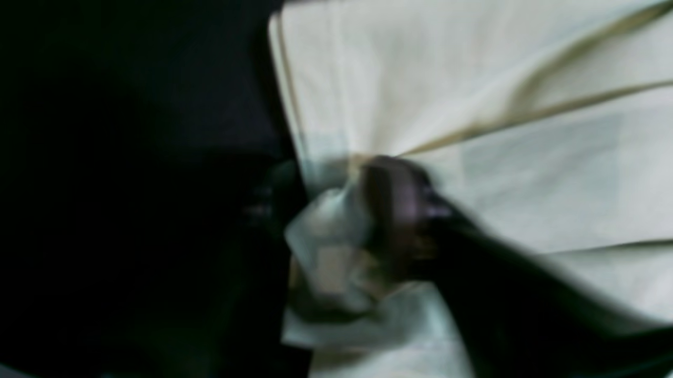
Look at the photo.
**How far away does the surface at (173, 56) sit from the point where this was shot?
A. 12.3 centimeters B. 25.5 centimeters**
A

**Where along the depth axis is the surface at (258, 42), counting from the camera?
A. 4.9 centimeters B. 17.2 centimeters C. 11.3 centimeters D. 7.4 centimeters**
C

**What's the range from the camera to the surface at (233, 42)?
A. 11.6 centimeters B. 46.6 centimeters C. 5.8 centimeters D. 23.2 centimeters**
A

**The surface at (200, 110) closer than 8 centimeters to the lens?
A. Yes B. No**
B

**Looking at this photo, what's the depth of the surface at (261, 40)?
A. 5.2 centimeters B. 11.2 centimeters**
B

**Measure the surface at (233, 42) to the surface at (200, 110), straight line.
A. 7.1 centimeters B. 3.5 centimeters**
B

